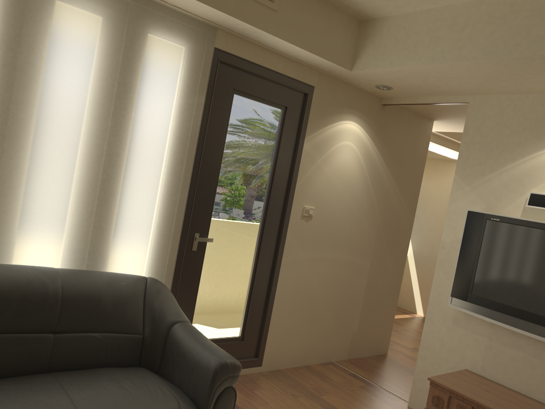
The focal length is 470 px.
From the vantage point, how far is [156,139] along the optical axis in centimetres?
312

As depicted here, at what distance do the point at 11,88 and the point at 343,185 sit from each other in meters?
2.77

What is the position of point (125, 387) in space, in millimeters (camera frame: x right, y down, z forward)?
(-734, 914, 2353)

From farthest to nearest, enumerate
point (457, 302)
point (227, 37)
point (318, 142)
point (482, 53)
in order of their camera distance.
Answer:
point (318, 142), point (457, 302), point (227, 37), point (482, 53)

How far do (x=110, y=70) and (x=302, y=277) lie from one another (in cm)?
234

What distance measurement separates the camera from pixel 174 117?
10.4 ft

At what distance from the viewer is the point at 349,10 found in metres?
3.58

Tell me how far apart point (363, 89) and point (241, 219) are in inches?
66.2

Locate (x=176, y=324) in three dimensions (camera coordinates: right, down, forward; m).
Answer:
(-0.58, 0.72, 2.84)

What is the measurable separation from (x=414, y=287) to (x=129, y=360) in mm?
5835

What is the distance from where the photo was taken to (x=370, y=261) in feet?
15.7

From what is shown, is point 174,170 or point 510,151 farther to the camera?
point 510,151

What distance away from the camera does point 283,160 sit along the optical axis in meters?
3.89

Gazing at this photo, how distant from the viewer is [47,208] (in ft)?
9.03

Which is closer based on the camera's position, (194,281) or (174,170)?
(174,170)

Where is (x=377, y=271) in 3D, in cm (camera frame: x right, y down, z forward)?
(108, 69, 487)

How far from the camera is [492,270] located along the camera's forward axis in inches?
134

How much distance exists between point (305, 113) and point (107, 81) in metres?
1.66

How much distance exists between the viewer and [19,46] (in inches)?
100

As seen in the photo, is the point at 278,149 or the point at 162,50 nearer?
the point at 162,50

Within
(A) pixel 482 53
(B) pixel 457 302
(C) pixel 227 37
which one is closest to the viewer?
(A) pixel 482 53

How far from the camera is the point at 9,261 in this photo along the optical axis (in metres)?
2.67

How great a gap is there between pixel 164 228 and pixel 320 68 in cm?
181
